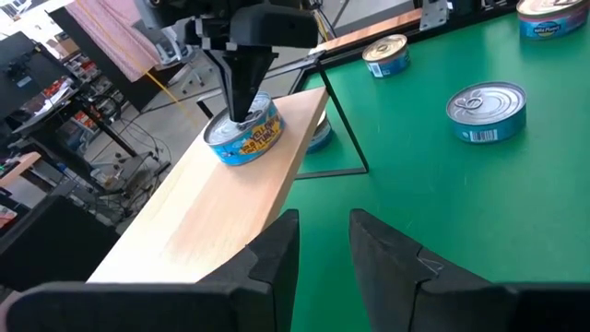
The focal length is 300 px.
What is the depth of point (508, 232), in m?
0.285
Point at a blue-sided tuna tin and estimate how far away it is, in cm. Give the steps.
Pixel: (241, 138)
Opposite edges: (211, 150), (279, 112)
Apparent size = sqrt((279 - 211)^2 + (150 - 112)^2) = 78 px
Actual size: about 7.9 cm
Distance from the camera = focal length * actual size / apparent size = 300 * 7.9 / 78 = 30.4 cm
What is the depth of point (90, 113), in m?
2.868
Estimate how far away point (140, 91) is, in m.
4.672
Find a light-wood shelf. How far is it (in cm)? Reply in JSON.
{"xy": [232, 197], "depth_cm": 28.2}
